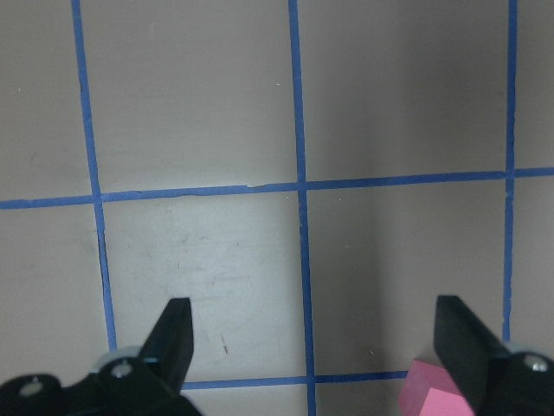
Input: Estimate how far from the lens the pink cube located at <433, 390> is.
Output: Roughly 43.0 centimeters
Input: How far are the point at <25, 32> and the pink cube located at <433, 390> from each other?
Output: Roughly 58.9 centimeters
Input: So how far away from us is the point at <271, 260> in this picture?
Output: Roughly 47.7 centimeters
Input: How far does the point at <118, 218> lie from the point of view of this shot?
Output: Roughly 47.0 centimeters
